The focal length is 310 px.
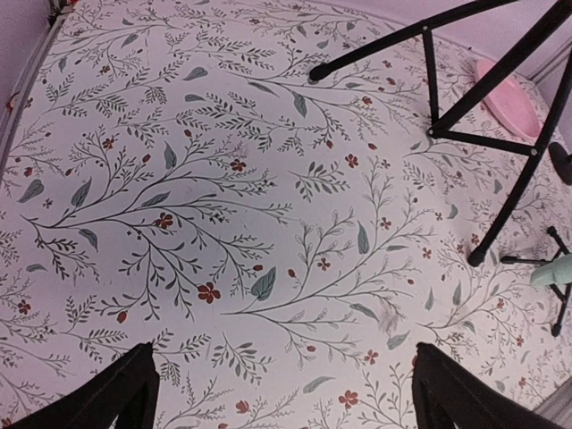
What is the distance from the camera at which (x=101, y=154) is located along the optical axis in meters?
0.27

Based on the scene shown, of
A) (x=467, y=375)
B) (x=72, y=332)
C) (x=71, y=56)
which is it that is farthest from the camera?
(x=71, y=56)

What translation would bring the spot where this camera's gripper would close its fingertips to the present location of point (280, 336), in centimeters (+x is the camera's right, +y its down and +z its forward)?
(-0.3, 5.8, 15.7)

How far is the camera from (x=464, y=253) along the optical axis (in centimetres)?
33.1

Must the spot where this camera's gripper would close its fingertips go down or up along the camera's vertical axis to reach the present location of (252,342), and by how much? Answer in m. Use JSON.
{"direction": "down", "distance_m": 0.061}

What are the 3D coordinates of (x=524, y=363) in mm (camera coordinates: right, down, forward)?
(340, 215, 300)

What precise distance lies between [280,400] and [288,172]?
21.8 cm

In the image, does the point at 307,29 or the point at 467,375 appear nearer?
the point at 467,375

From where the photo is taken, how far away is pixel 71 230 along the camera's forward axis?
23.5 centimetres

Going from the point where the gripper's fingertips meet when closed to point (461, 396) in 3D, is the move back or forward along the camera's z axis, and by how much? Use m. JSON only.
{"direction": "back", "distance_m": 0.034}

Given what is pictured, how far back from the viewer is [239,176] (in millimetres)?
294

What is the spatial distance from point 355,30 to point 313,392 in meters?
0.51

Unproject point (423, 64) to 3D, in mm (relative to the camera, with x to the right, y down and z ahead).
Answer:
(244, -255, 452)

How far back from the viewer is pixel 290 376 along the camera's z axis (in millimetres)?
240

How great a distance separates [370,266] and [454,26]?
1.946ft

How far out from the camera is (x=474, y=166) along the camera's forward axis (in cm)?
39.1

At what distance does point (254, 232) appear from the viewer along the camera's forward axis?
0.914 ft

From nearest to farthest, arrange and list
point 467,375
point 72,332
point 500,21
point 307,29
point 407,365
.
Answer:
point 467,375, point 72,332, point 407,365, point 307,29, point 500,21

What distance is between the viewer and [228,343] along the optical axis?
238 millimetres

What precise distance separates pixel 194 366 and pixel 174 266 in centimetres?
8.8

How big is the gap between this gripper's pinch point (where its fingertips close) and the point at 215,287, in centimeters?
17.0

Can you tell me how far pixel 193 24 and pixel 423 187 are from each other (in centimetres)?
37.6

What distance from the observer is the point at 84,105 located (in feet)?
0.92

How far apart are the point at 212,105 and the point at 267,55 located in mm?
115

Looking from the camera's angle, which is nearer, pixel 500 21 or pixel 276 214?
pixel 276 214

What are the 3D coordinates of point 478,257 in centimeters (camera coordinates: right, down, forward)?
(23.5, 5.7, 31.3)

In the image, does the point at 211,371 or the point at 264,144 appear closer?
the point at 211,371
